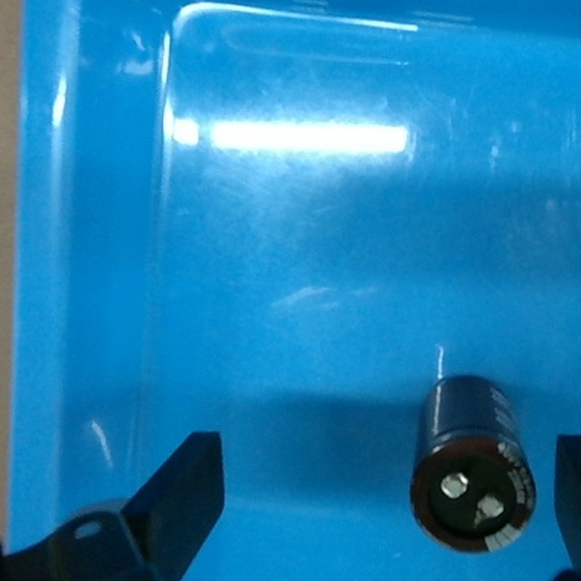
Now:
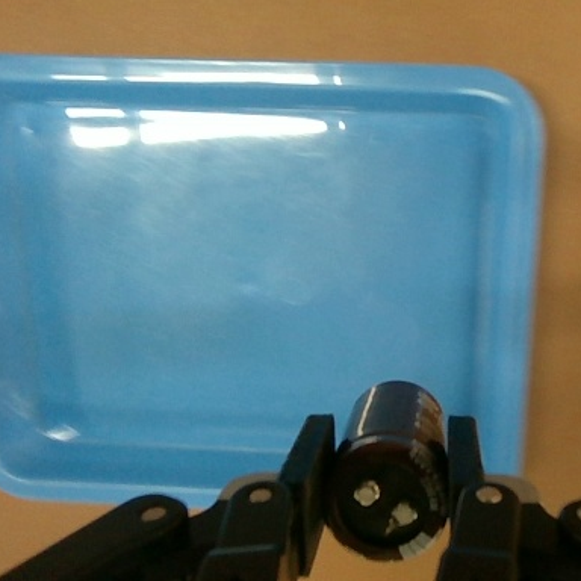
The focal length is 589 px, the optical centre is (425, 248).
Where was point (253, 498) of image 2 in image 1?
on the gripper
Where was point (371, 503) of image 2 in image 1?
moved
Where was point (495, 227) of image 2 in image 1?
out of view
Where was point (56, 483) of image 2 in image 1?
out of view
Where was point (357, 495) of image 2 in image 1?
moved
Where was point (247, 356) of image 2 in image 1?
hidden
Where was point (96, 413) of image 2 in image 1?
out of view
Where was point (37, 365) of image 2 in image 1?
hidden
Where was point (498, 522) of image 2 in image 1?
on the gripper
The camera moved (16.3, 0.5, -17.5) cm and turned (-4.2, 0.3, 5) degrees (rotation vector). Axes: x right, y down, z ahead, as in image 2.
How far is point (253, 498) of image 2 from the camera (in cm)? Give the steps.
In image 1: it moves with the camera, so can't triangulate
Depth by eye ~ 11.7 cm
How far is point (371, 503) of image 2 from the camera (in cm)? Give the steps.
In image 1: it moved, so can't triangulate
Depth by eye ~ 12.9 cm
